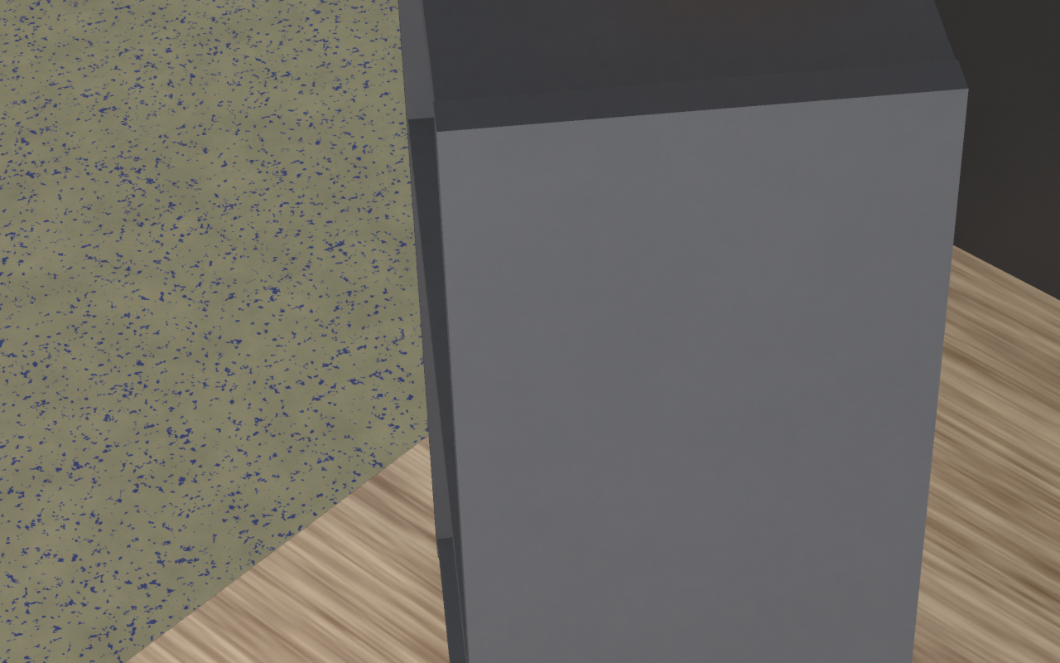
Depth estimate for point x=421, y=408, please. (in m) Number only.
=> 2.796
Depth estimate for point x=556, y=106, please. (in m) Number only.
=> 0.783
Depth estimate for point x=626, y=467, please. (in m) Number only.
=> 0.871
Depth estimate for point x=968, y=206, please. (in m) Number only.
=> 1.551
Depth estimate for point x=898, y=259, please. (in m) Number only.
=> 0.824
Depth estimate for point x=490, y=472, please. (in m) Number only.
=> 0.866
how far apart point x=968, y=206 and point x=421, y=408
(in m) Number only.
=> 1.304
